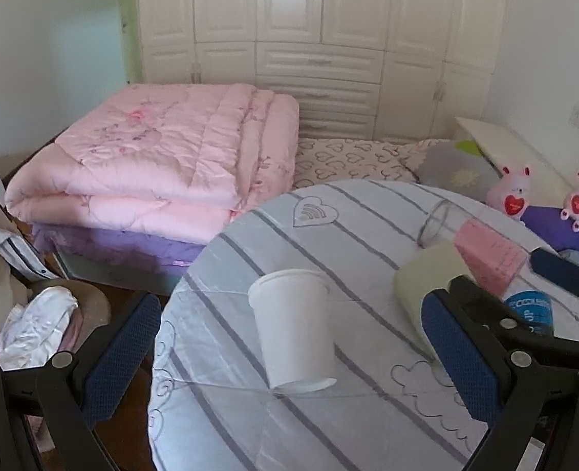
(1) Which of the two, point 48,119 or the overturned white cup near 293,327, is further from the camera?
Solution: point 48,119
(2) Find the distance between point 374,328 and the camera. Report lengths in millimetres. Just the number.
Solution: 294
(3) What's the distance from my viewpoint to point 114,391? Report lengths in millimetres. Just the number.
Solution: 71
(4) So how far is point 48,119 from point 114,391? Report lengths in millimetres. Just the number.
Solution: 2752
